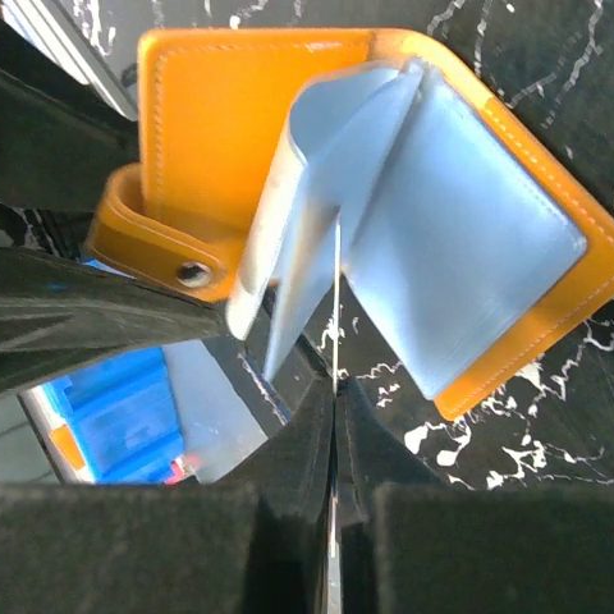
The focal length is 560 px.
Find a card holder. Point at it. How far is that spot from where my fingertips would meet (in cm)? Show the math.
Where the fingertips would meet: at (335, 383), depth: about 14.9 cm
Card holder: at (227, 77), depth: about 12.8 cm
Forward = object depth - fingertip depth = 12.8 - 14.9 = -2.1 cm
Right of the fingertips: about -2.5 cm
Down from the fingertips: about -7.3 cm
Distance = sqrt(forward^2 + right^2 + down^2) = sqrt((-2.1)^2 + (-2.5)^2 + (-7.3)^2) = 8.0 cm
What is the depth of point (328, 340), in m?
0.278
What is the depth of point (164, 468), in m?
0.714
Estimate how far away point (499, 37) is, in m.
0.137
